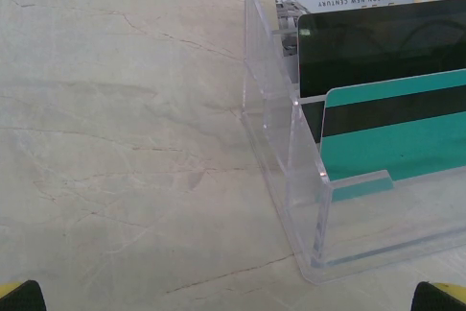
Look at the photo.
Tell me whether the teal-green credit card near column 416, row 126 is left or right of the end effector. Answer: Right
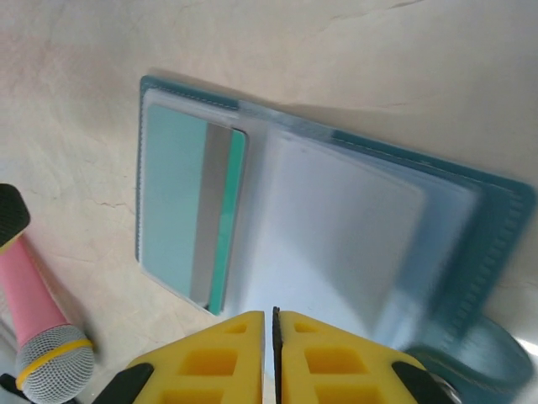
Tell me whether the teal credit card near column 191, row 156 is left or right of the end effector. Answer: Left
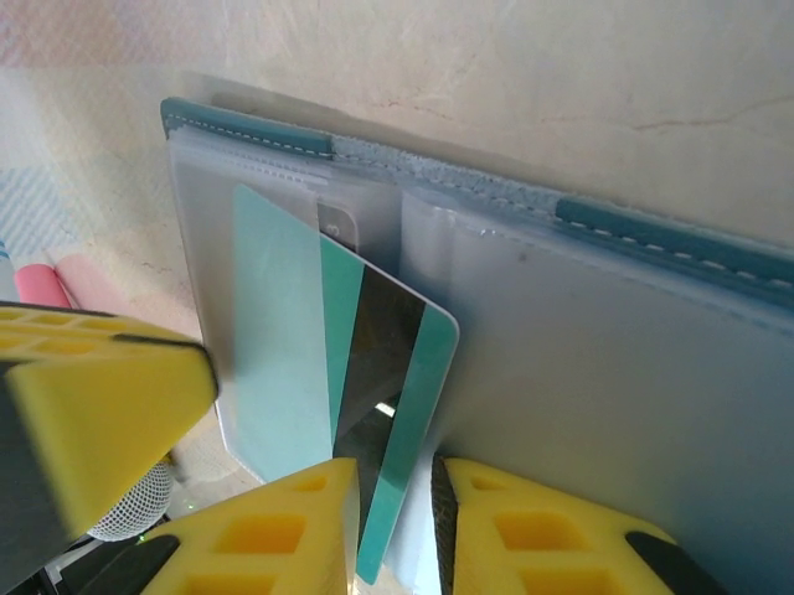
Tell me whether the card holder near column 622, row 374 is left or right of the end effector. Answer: Right
